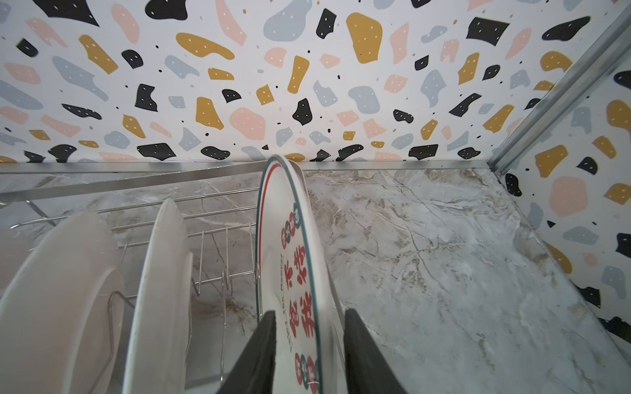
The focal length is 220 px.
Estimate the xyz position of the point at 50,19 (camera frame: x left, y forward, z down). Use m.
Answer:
(0.294, 0.249, -0.186)

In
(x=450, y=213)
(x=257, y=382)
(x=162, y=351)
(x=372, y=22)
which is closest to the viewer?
(x=257, y=382)

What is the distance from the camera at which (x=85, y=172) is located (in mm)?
364

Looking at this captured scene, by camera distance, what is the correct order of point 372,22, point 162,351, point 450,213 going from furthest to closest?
point 450,213 > point 372,22 > point 162,351

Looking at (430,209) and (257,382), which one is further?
(430,209)

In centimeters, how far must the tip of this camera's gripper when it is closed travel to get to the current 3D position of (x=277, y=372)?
6.6

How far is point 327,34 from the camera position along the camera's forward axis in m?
0.281

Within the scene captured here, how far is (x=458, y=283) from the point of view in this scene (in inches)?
11.71

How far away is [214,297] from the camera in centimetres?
26.8

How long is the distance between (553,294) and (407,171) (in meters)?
0.250

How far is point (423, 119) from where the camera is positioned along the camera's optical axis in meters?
0.386

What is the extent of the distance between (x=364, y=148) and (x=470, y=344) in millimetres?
312

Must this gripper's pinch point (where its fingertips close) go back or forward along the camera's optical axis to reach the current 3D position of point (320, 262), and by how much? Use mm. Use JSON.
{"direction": "back", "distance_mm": 20}

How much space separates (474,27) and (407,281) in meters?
0.323

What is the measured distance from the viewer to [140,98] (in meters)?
0.324

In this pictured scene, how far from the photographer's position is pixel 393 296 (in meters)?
0.282

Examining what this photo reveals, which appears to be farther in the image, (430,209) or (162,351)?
(430,209)

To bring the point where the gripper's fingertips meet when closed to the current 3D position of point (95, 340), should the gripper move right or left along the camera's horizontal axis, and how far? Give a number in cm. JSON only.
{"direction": "left", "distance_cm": 13.6}

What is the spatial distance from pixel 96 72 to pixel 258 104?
0.691 feet

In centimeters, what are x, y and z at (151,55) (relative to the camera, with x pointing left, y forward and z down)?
(20.5, 28.4, -16.9)

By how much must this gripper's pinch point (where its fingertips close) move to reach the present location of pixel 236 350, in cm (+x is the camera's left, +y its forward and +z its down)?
(8.0, 14.5, 10.7)

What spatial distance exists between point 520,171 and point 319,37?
0.458 m

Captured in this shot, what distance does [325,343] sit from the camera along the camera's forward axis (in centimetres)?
7.0

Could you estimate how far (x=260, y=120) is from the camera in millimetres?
367

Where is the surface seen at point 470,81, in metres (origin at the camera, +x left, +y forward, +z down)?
(-0.246, 0.340, -0.165)

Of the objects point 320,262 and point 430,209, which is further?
point 430,209

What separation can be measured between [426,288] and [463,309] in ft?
0.154
